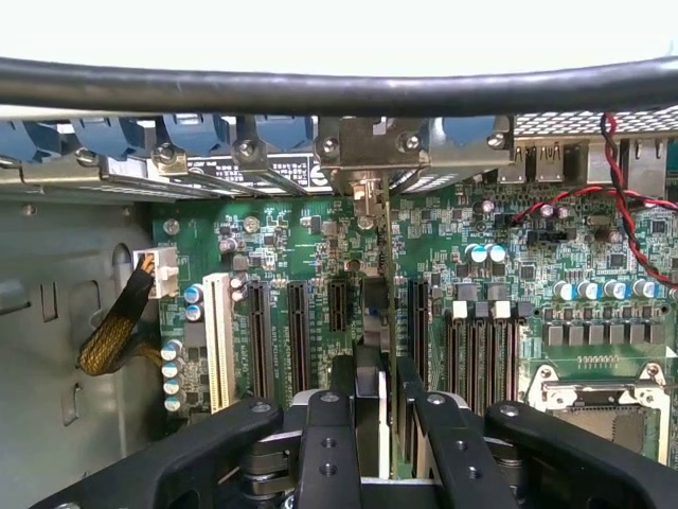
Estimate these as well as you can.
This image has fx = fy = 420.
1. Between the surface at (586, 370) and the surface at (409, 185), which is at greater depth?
the surface at (586, 370)
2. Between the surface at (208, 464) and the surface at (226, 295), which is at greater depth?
the surface at (226, 295)
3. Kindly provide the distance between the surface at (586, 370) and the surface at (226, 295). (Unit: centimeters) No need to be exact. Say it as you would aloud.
nineteen centimetres
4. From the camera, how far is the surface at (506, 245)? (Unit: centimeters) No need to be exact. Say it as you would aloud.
twenty-one centimetres
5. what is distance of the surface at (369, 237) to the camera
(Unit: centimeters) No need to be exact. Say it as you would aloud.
twenty-one centimetres
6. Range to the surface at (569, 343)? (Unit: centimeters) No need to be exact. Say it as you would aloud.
twenty-one centimetres
